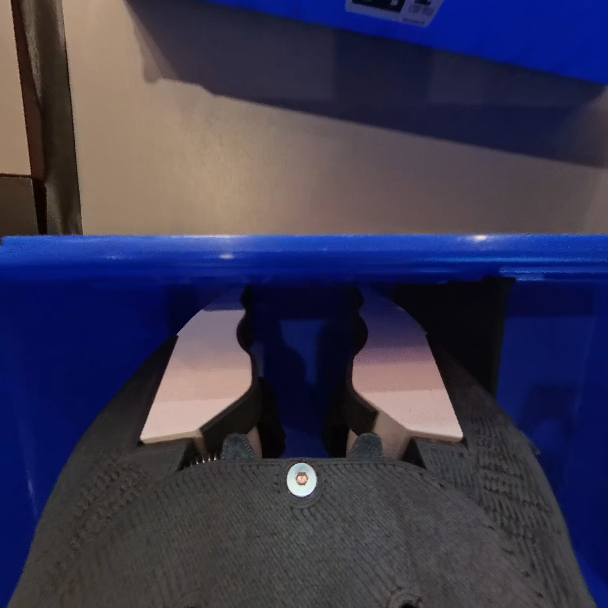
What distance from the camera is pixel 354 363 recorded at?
0.261ft

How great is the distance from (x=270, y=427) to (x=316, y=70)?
203 millimetres

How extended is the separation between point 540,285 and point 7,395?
24.2 centimetres

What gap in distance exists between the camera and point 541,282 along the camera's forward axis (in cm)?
15.5

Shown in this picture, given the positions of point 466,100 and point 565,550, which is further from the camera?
point 466,100

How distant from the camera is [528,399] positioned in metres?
0.166

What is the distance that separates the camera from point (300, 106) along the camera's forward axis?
0.442ft

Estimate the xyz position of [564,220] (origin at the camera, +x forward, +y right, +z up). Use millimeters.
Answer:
(152, 155, 50)

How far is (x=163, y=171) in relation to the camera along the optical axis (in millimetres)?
136

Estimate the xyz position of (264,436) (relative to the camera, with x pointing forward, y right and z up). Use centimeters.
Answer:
(16.0, -2.5, -8.3)

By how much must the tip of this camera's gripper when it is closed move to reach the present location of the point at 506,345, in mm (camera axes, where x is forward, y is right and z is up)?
(16, 128, -36)

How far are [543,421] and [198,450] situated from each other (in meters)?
0.218

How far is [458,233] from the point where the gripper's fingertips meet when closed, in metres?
0.097

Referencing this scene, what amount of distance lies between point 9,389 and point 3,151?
13.9 centimetres

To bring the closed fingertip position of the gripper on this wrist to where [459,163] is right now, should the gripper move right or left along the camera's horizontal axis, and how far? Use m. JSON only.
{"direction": "right", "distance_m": 0.088}

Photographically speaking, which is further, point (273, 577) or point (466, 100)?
point (466, 100)

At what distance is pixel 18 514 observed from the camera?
7.4cm

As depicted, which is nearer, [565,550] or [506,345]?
[565,550]

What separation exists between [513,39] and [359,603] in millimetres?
206

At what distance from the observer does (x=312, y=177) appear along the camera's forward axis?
0.141 m

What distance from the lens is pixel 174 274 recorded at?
0.060m

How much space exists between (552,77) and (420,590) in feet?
0.744

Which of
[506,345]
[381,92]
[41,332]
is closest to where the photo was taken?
[41,332]

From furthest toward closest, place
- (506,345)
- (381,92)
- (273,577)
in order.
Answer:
(506,345) → (381,92) → (273,577)

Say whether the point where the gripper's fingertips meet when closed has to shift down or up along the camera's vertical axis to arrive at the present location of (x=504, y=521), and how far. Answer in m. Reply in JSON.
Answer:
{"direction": "down", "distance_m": 0.050}

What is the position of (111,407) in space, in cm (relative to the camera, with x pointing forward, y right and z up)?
(6.7, -5.1, -2.7)

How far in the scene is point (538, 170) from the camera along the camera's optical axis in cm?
14.6
